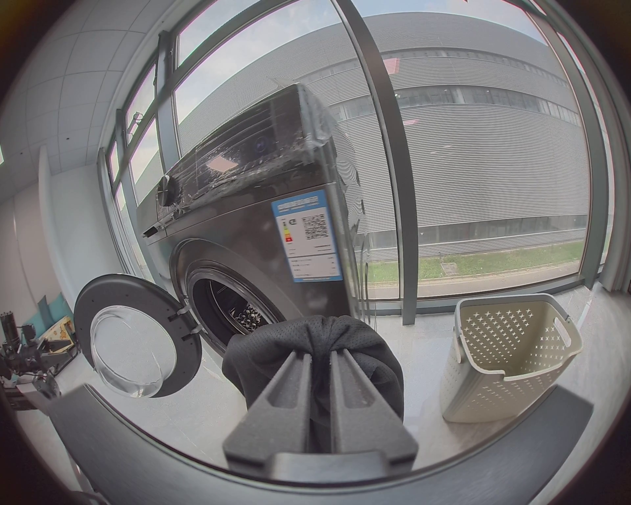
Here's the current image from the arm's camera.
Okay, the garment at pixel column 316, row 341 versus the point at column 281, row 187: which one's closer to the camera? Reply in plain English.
The garment at pixel column 316, row 341, I think.
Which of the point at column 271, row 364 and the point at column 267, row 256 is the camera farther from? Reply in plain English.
The point at column 267, row 256 lies farther out.
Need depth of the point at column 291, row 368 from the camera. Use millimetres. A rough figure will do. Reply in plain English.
63 millimeters from the camera.
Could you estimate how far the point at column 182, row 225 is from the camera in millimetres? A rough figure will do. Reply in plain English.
Roughly 276 millimeters from the viewpoint.
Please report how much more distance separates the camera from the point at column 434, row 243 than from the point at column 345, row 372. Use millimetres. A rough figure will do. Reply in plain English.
I'd say 650 millimeters.
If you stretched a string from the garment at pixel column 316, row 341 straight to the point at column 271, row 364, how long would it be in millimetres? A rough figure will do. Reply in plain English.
About 30 millimeters apart.
